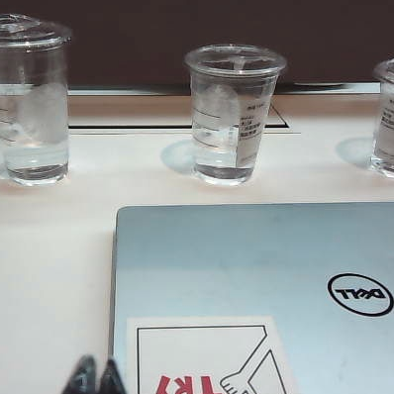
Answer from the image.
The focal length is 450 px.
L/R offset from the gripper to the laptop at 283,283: 105 millimeters right
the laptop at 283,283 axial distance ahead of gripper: 179 millimeters
